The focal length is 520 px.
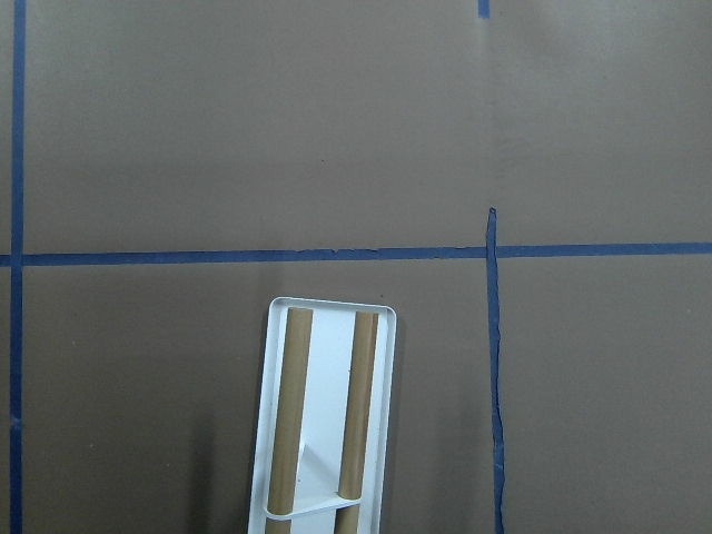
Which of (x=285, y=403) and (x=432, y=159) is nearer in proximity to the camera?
(x=285, y=403)

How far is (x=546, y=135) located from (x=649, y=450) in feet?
0.933

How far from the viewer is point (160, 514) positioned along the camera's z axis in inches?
16.93

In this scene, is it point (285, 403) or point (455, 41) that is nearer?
point (285, 403)

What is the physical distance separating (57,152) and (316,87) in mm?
230

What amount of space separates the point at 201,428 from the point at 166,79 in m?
0.301

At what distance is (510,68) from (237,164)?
252 millimetres

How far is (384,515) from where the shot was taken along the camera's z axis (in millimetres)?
433

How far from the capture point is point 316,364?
1.435 ft

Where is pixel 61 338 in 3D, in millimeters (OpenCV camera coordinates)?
(-249, 58, 436)

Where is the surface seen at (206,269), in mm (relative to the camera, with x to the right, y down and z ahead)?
(-128, 0, 441)

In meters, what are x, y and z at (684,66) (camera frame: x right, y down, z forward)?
(0.291, -0.181, 0.457)

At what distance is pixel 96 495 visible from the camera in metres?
0.430

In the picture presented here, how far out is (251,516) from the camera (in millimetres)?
428

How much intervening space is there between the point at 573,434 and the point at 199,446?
31.6 centimetres

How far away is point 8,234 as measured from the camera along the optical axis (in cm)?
43.9

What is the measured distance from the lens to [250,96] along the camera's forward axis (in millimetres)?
449

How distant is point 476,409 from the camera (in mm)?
439

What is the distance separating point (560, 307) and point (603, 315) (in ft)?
0.125

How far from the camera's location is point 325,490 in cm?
43.2
